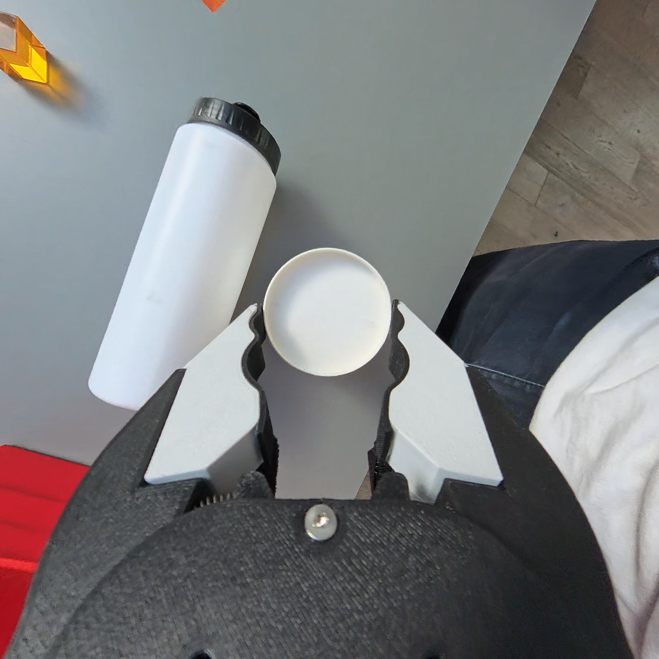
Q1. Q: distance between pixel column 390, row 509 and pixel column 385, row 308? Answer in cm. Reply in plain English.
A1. From pixel column 390, row 509 to pixel column 385, row 308 it is 10.1 cm.

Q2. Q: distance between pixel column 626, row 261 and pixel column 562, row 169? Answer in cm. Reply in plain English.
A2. From pixel column 626, row 261 to pixel column 562, row 169 it is 143.0 cm.

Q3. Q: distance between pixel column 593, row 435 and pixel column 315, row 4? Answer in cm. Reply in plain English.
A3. From pixel column 593, row 435 to pixel column 315, row 4 it is 39.3 cm.

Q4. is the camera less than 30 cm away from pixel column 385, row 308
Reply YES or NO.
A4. YES

